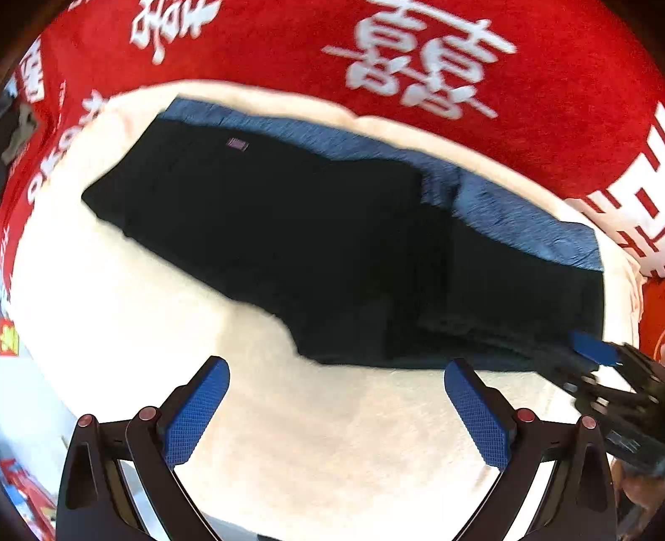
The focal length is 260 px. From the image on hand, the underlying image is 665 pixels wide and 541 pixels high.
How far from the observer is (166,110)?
0.224 meters

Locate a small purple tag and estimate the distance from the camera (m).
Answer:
(237,145), 0.222 m

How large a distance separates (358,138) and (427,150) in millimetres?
84

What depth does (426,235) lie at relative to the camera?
195 mm

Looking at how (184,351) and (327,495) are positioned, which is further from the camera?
(184,351)

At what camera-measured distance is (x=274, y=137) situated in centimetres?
22.6

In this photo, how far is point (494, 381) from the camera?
16.7cm

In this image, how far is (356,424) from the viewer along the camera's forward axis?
0.532 feet

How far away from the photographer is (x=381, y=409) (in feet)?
0.539

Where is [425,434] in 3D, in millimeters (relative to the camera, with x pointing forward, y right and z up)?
(156, 70, -122)

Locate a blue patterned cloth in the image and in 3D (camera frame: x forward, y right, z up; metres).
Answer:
[522, 220], at (0.209, 0.193, 0.054)

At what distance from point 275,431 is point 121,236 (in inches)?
9.51

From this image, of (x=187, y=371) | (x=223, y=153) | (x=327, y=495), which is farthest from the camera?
(x=223, y=153)

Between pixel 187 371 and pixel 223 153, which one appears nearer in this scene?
pixel 187 371

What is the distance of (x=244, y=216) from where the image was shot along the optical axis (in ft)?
0.662

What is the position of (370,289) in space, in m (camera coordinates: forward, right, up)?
(0.181, 0.027, -0.013)

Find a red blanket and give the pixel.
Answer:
(564, 103)

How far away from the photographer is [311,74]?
250 millimetres

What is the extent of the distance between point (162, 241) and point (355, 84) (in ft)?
0.874

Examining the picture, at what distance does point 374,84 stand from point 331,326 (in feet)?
0.877

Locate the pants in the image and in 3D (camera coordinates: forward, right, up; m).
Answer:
[291, 233], at (0.199, -0.032, 0.029)
